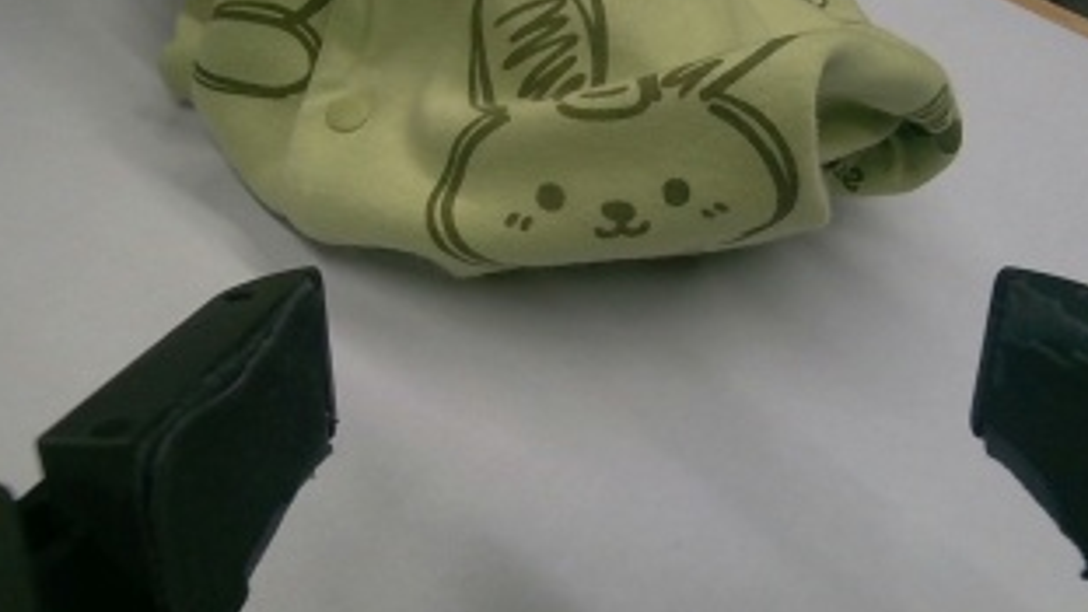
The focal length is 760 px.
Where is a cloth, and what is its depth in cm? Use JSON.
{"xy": [550, 57], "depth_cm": 15.5}
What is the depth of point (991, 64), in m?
0.328
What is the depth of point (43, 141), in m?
0.182
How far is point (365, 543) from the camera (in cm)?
13.0
